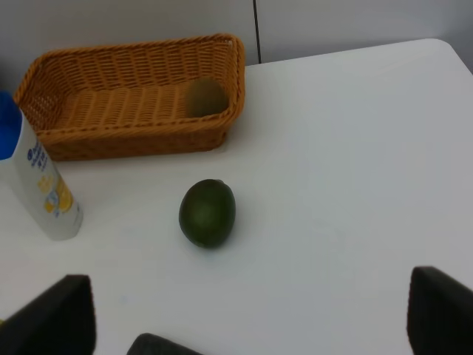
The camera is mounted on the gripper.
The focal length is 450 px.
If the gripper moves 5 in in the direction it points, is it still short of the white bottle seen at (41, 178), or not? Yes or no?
yes
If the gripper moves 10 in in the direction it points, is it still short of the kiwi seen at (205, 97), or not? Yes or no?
yes
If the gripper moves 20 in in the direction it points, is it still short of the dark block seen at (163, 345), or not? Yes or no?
no
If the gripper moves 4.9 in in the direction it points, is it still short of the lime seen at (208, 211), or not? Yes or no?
yes
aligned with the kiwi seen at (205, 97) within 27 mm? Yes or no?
no
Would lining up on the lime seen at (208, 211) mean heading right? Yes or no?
no
